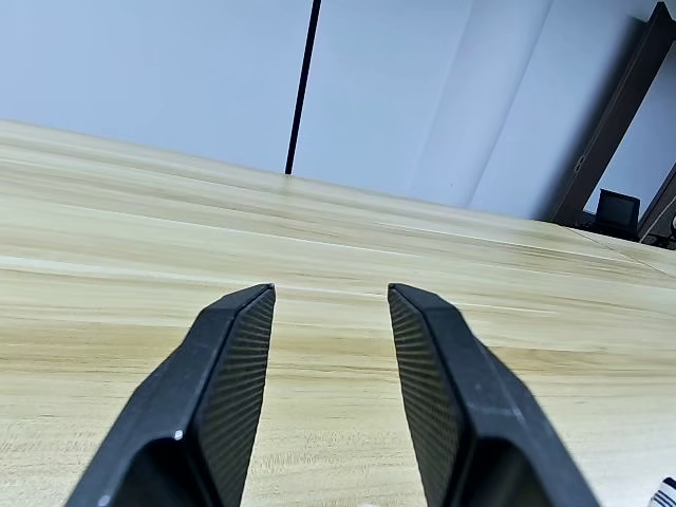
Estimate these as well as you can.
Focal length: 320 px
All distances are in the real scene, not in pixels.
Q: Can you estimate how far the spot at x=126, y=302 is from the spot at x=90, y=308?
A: Looks like 0.022 m.
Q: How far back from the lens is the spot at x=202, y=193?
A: It's roughly 0.508 m from the lens.
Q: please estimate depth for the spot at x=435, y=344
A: 0.065 m.
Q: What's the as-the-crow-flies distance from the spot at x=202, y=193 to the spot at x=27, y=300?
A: My estimate is 0.321 m.
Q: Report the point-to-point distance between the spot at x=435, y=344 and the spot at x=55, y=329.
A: Around 0.246 m.
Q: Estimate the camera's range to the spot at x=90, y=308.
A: 0.230 m.
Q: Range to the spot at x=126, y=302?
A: Close to 0.244 m.
